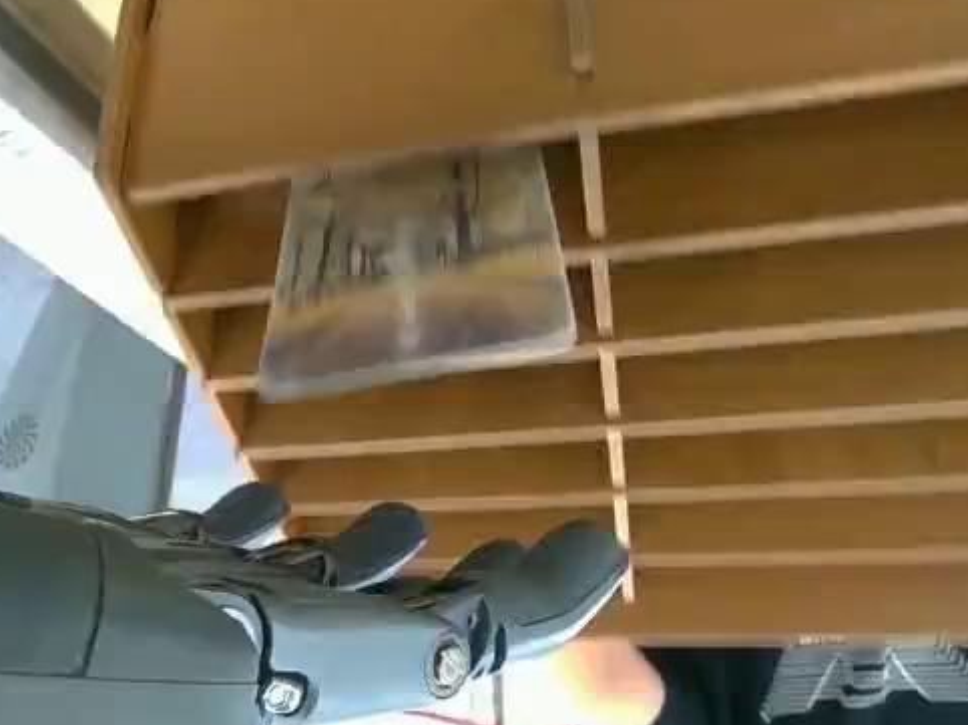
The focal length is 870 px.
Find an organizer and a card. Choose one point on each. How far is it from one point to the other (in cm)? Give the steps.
Organizer: at (707, 59), depth ≈ 14.5 cm
Card: at (418, 272), depth ≈ 15.4 cm
Gap across the image ≈ 5.9 cm
Depth gap = 15.4 − 14.5 = 0.9 cm
Total distance = √(gap across the image² + depth gap²) = √(5.9² + 0.9²) = 6.0 cm
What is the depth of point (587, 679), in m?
0.750
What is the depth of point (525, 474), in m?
0.234
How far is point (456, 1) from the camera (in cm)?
17.0
